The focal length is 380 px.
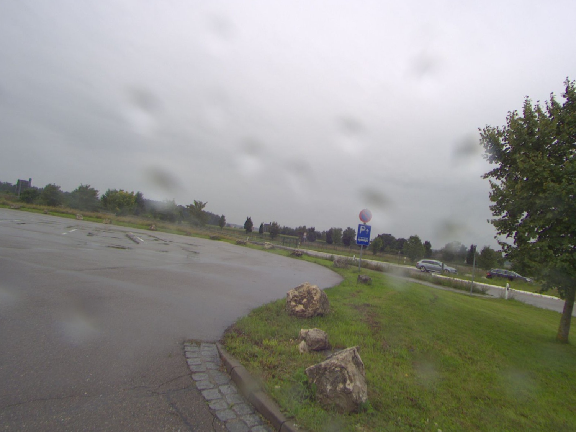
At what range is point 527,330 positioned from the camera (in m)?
9.12

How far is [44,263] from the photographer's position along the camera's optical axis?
8.74m

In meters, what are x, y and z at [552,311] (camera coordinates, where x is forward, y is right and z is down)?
(18.71, 13.78, 4.81)

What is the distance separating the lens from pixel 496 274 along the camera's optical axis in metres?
37.1

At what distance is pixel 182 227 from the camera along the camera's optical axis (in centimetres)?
4716

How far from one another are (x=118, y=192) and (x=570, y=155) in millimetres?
85294

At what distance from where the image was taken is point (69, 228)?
988 inches

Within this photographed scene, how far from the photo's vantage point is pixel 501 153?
8079 millimetres

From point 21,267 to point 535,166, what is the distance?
10.4 metres

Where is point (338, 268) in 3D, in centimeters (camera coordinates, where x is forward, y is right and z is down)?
(1748, 239, 236)

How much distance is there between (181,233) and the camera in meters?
43.7

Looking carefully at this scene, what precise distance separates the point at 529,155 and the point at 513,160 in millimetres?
481

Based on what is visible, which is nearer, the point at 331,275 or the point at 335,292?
the point at 335,292

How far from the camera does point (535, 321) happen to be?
40.6 ft

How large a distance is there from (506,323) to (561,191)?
439 cm

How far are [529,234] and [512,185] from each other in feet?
4.38

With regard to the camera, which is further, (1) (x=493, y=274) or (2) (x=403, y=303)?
(1) (x=493, y=274)

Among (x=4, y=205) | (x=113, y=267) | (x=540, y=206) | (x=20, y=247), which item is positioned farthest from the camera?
(x=4, y=205)

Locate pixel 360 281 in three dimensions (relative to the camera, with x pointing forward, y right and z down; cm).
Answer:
(1236, 244, 211)

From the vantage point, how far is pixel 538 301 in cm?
2427

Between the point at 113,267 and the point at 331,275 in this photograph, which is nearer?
the point at 113,267

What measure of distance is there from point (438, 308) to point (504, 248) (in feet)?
6.81

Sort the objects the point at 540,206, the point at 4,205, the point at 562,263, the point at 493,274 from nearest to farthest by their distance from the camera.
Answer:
the point at 562,263
the point at 540,206
the point at 493,274
the point at 4,205
